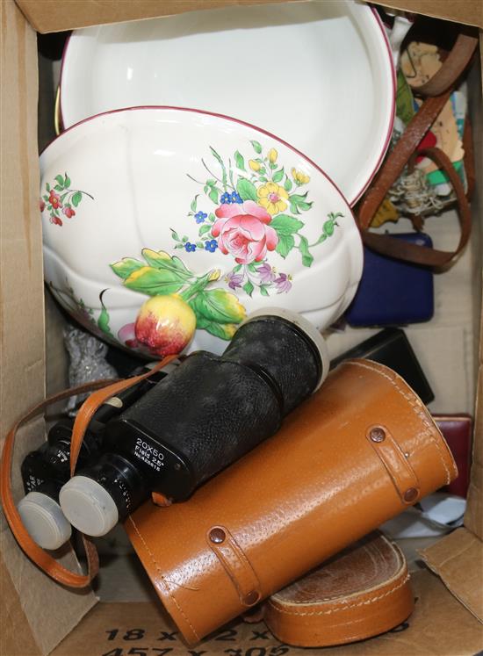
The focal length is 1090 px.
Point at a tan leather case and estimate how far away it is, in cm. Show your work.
Location: (294, 497)
Opposite edges: (157, 592), (423, 407)
Apparent span = √((423 − 157)² + (592 − 407)²) = 324 px
Physical span ≈ 20.8 cm
Depth = focal length × physical span ÷ apparent span = 1090 × 20.8 ÷ 324 = 70.0 cm
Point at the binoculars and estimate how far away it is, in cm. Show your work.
Location: (197, 421)
Opposite edges: (65, 516), (318, 332)
Apparent span = √((318 − 65)² + (516 − 332)²) = 313 px
Physical span ≈ 19.6 cm
Depth = focal length × physical span ÷ apparent span = 1090 × 19.6 ÷ 313 = 68.3 cm
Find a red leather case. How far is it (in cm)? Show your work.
Location: (457, 448)
Opposite edges: (454, 414), (463, 497)
Apparent span = √((463 − 454)² + (497 − 414)²) = 83 px
Physical span ≈ 6.6 cm
Depth = focal length × physical span ÷ apparent span = 1090 × 6.6 ÷ 83 = 86.7 cm
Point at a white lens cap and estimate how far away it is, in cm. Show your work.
Location: (302, 327)
Opposite edges: (262, 307), (329, 359)
Apparent span = √((329 − 262)² + (359 − 307)²) = 85 px
Physical span ≈ 5.7 cm
Depth = focal length × physical span ÷ apparent span = 1090 × 5.7 ÷ 85 = 73.1 cm
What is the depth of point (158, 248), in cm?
74.3
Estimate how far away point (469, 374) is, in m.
0.921
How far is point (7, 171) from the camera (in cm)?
71.4
